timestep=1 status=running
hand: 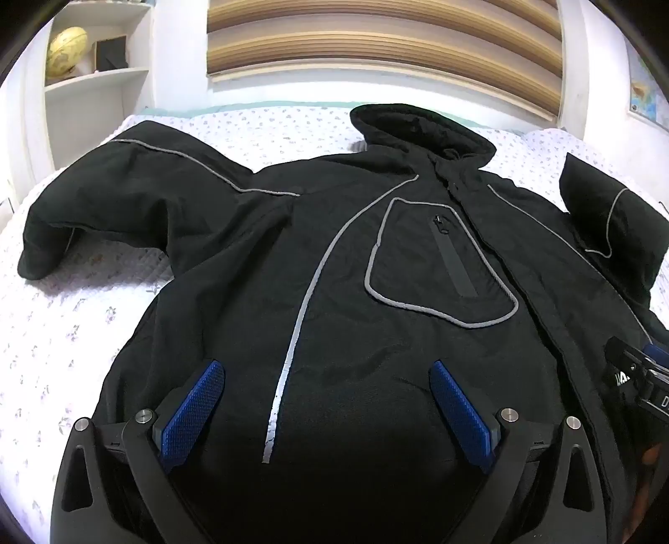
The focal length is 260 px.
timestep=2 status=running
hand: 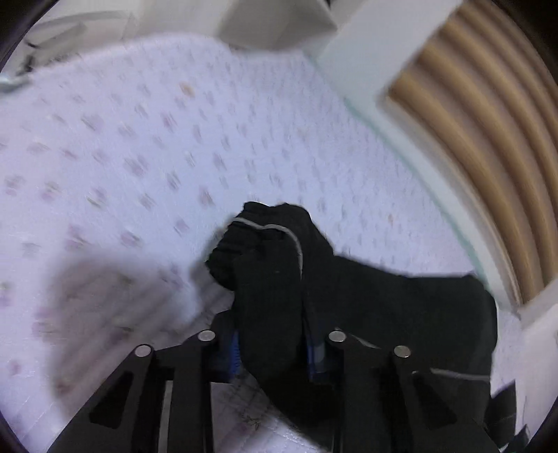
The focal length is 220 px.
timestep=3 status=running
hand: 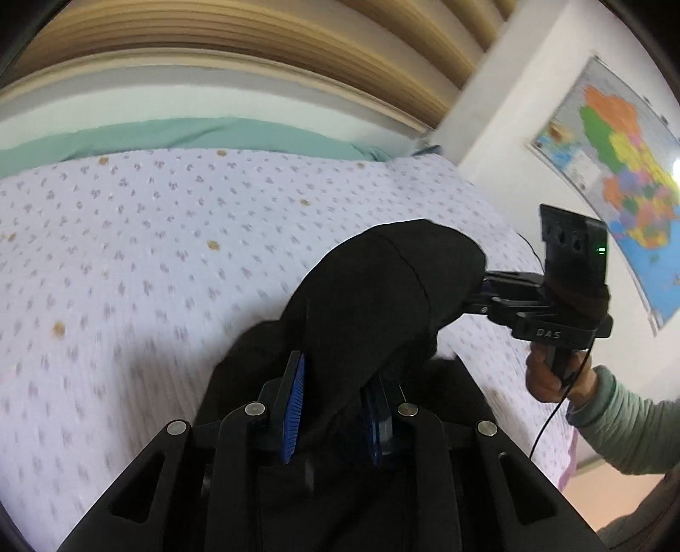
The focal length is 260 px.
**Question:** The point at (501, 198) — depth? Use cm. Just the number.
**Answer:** 80.6

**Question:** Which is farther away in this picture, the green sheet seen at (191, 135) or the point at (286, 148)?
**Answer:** point at (286, 148)

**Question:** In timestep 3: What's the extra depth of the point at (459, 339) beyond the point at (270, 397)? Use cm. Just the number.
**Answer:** 35.8

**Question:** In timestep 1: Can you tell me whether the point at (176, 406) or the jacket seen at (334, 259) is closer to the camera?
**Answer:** point at (176, 406)

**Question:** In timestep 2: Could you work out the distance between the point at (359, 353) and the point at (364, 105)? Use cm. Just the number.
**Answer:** 77.4

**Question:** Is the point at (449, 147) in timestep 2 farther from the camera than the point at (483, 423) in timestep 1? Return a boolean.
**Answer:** true

